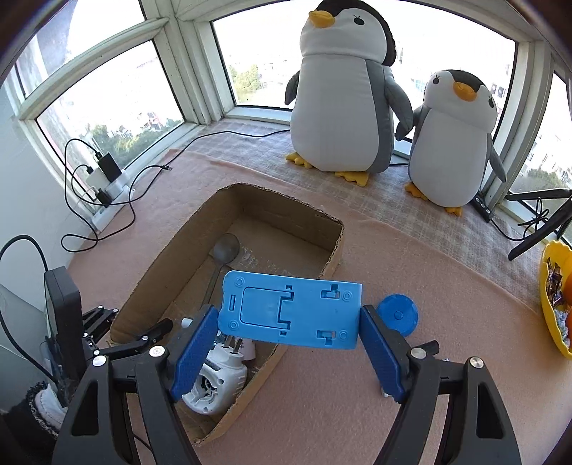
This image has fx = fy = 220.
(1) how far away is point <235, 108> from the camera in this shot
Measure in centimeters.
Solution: It's 53.4 cm away.
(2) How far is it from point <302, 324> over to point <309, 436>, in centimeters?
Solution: My estimate is 16.1 cm.
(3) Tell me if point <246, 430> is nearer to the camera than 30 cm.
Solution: Yep
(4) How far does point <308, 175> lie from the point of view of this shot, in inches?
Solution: Roughly 14.1 in.
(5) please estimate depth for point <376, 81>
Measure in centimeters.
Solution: 20.9 cm.
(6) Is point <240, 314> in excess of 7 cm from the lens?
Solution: Yep
